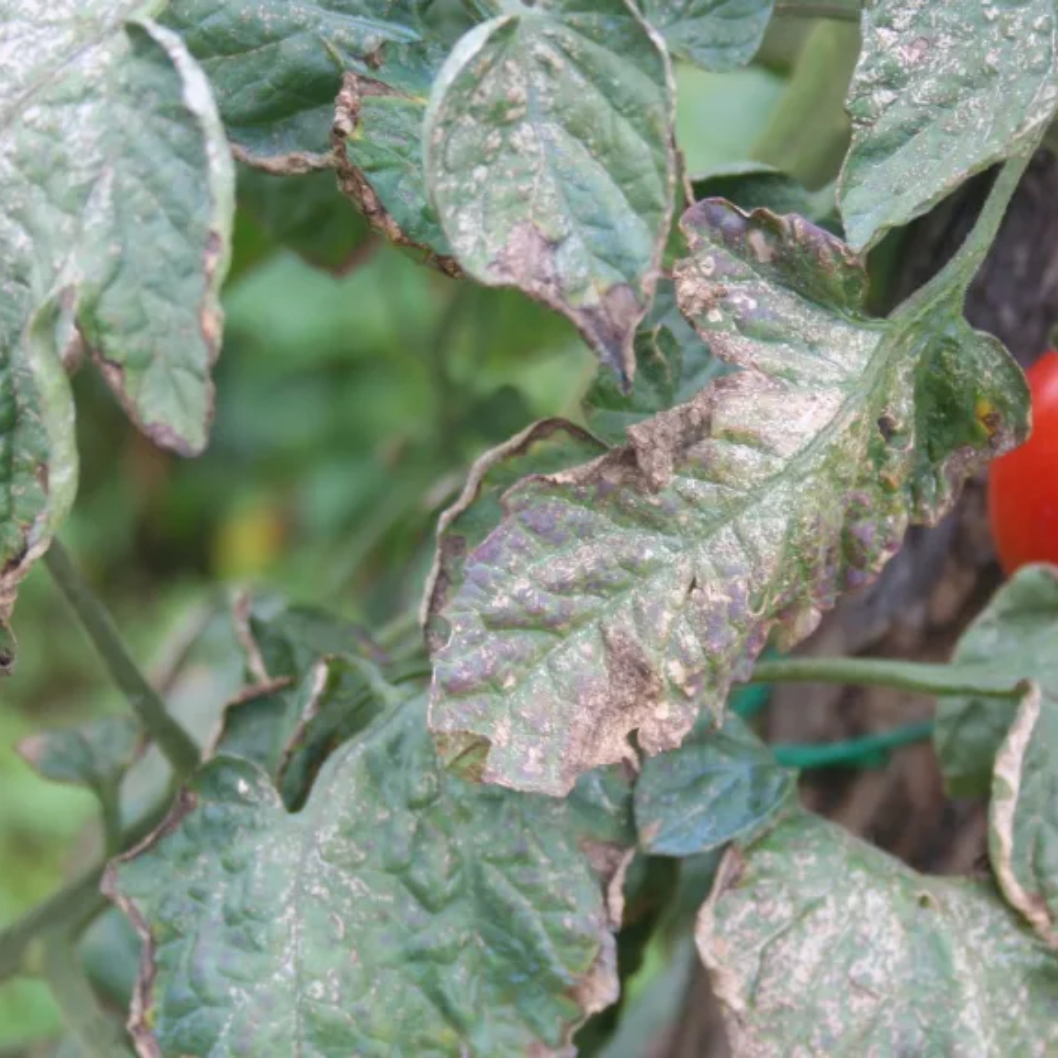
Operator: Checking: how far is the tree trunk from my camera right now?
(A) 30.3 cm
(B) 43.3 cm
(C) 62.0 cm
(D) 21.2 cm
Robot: B
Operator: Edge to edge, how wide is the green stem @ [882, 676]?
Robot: 0.4 cm
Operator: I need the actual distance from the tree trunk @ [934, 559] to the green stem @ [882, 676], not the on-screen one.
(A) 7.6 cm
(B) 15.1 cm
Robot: A
